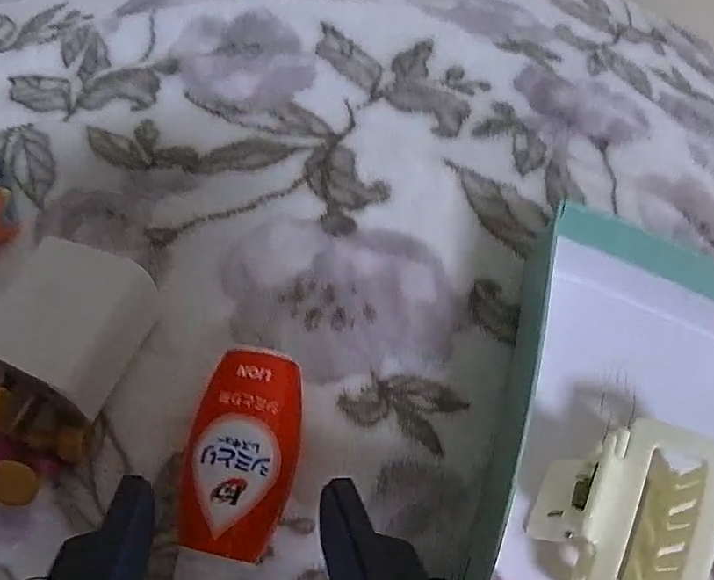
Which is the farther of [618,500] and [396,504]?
[396,504]

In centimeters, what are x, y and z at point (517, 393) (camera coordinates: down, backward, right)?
(2.6, -13.7, 4.3)

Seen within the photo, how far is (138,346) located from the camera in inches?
5.92

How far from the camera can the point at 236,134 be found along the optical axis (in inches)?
7.77

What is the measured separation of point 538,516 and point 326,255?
0.332ft

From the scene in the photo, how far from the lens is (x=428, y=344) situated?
0.161 meters

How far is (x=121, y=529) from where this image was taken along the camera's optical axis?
8.3 centimetres

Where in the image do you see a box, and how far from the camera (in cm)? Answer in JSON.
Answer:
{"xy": [530, 345], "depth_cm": 13.9}

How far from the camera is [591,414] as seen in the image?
5.95 inches

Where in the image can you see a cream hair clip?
(635, 521)

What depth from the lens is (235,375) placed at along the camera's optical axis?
131 mm

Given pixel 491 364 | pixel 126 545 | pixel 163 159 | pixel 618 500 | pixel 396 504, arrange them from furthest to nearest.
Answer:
pixel 163 159, pixel 491 364, pixel 396 504, pixel 618 500, pixel 126 545

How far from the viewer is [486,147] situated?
20.4 cm

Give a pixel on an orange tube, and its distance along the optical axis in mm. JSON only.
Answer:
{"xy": [235, 460], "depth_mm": 120}

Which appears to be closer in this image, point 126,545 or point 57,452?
point 126,545

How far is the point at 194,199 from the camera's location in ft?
0.591

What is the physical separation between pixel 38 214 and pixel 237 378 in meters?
0.109

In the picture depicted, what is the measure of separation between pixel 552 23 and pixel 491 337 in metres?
0.205

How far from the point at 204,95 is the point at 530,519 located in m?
0.194

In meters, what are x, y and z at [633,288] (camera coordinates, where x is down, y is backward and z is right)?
(-0.003, -0.169, 0.096)
